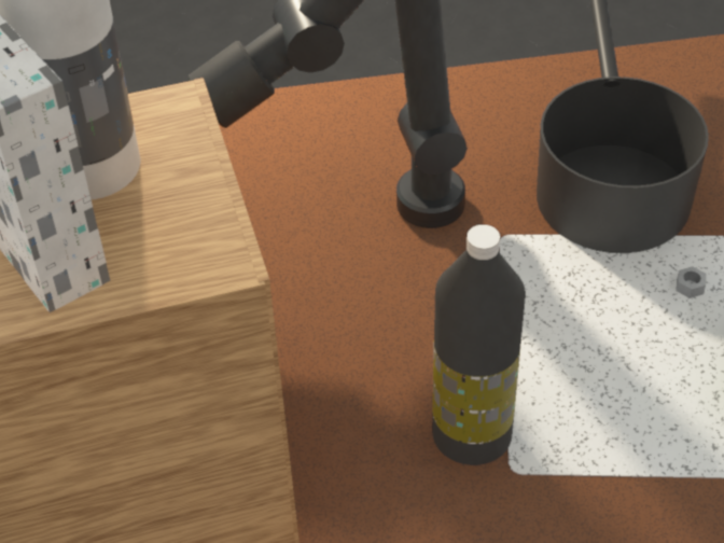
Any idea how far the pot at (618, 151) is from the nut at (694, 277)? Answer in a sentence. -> Taking depth into account, the pot at (618, 151) and the nut at (694, 277) are 0.23 m apart.
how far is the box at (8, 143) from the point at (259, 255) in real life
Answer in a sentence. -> The actual distance between the point at (259, 255) and the box at (8, 143) is close to 0.25 m.
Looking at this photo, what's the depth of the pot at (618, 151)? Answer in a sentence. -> From the viewpoint of this photo, the pot at (618, 151) is 1.80 m away.
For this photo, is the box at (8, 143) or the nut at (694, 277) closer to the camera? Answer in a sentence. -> Of the box at (8, 143) and the nut at (694, 277), the camera is closer to the box.
